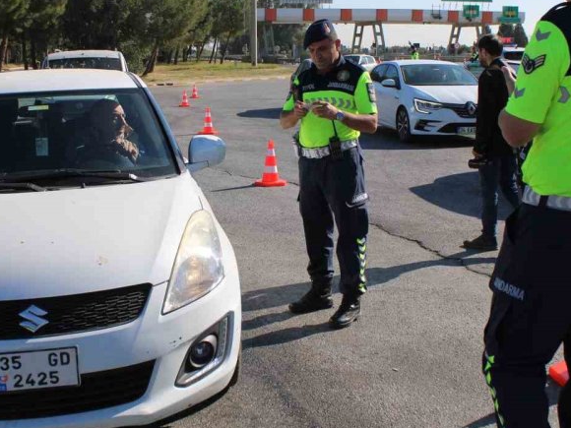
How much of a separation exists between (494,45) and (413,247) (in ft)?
6.34

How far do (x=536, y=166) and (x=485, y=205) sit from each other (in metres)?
4.14

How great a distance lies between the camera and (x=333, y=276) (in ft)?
17.9

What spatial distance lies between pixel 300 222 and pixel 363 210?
9.93 feet

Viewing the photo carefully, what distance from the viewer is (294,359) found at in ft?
13.9

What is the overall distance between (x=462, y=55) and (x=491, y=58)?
49.3 meters

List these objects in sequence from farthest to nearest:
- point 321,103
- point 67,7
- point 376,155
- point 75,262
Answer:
point 67,7 → point 376,155 → point 321,103 → point 75,262

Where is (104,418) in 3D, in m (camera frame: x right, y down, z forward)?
(-0.73, 0.83, 3.00)

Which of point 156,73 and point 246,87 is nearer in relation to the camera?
point 246,87

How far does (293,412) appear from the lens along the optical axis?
3.62m

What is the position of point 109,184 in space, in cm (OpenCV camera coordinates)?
(-96, -16, 397)

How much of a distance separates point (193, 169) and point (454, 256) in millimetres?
2770

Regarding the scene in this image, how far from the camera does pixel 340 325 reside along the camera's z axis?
4.72 metres

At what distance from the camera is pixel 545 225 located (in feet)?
8.28

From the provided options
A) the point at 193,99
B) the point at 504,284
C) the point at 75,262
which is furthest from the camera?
the point at 193,99

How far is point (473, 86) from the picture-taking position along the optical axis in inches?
578

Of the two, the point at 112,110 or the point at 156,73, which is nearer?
the point at 112,110

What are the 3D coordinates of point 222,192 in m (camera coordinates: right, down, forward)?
(-0.80, -0.28, 9.42)

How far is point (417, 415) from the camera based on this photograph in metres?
3.60

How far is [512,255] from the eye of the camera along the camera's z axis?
262cm

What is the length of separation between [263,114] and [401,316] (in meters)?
15.8

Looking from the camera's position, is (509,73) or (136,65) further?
(136,65)

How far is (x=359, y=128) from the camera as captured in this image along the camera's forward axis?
4.65 metres
